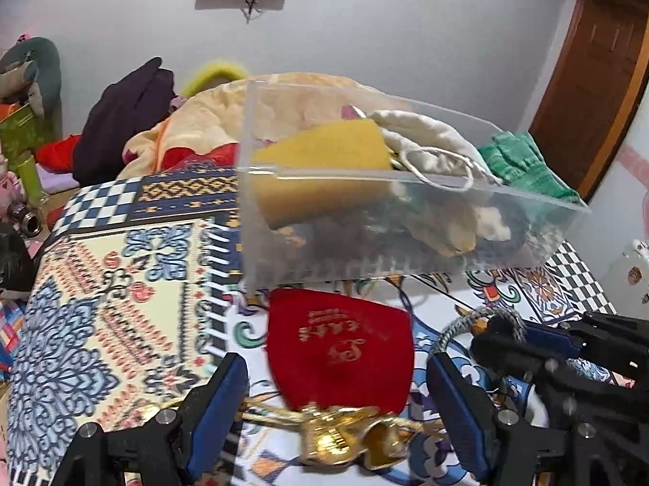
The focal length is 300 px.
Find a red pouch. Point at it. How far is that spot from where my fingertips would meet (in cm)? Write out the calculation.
Where the fingertips would meet: at (337, 357), depth ~ 13.1 cm
Red pouch: at (336, 350), depth ~ 13.6 cm
Forward = object depth - fingertip depth = 13.6 - 13.1 = 0.5 cm
Right of the fingertips ~ -0.1 cm
Down from the fingertips ~ -0.2 cm
Distance = sqrt(forward**2 + right**2 + down**2) = sqrt(0.5**2 + (-0.1)**2 + (-0.2)**2) = 0.5 cm
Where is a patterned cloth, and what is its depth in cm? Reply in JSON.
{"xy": [138, 305], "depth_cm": 13.9}
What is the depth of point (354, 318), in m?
0.149
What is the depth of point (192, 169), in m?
0.231
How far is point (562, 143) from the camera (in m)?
1.486
